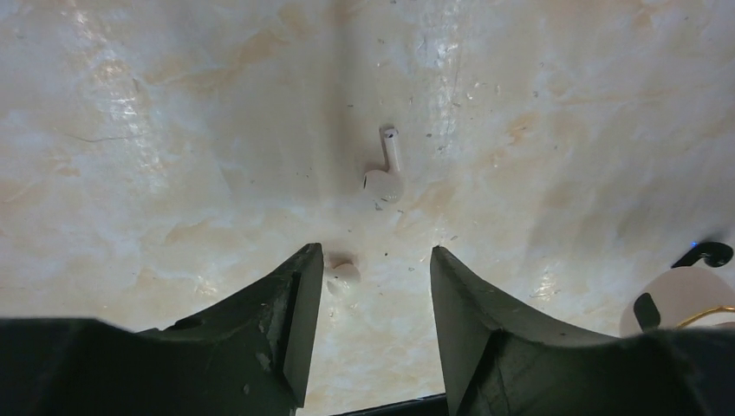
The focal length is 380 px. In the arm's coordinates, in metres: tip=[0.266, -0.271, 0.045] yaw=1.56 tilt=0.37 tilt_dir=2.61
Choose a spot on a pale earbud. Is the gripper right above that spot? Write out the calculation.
Pale earbud: pixel (381, 182)
Going straight down, the gripper lands at: (360, 213)
Error right in the picture ≈ 0.010 m
Error up in the picture ≈ 0.016 m
Picture right, in the arm's axes = (cos(yaw), sin(yaw)) = (cos(1.56), sin(1.56)) = (0.011, 1.000)
Picture up, in the arm's axes = (-sin(yaw), cos(yaw)) = (-1.000, 0.011)
Move = error right · picture right + error up · picture up = 0.010 · (0.011, 1.000) + 0.016 · (-1.000, 0.011) = (-0.016, 0.010) m
New position = tip + move = (0.266, -0.271) + (-0.016, 0.010) = (0.250, -0.261) m
Length of the move = √((-0.016)² + 0.010²) = 0.019 m
Lined up (within 0.02 m)? 0.019 < 0.02, so yes
